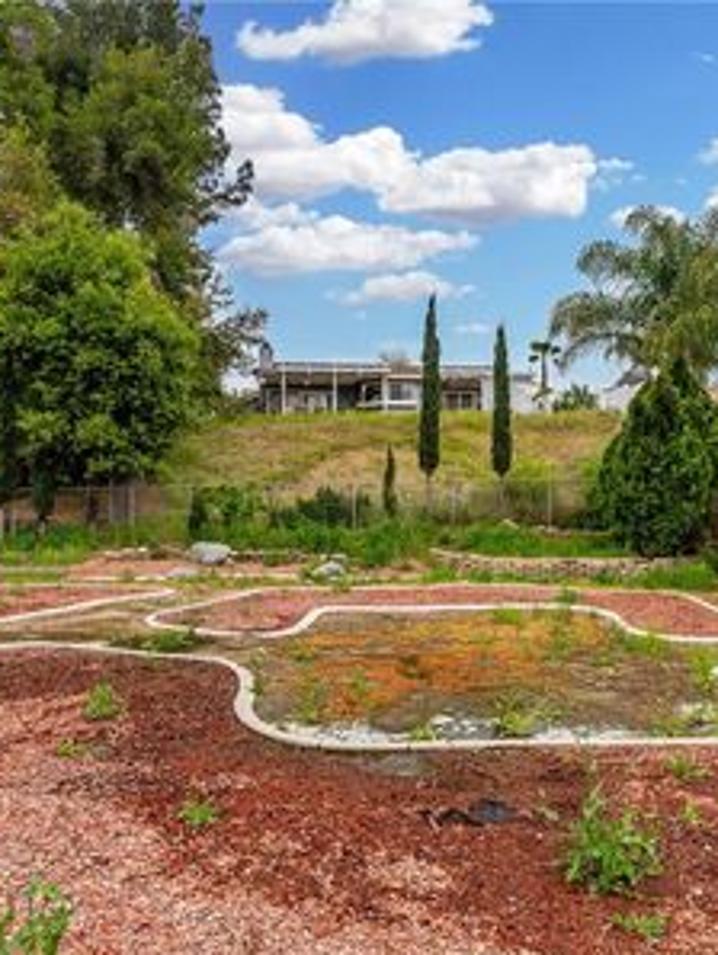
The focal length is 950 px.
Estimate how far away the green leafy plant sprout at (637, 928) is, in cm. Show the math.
Opposite edges: (612, 920), (667, 930)
Real span ≈ 20.0 cm
Apparent span = √((667 − 612)² + (930 − 920)²) = 56 px
Distance = focal length × real span / apparent span = 950 × 20.0 / 56 = 339.3 cm
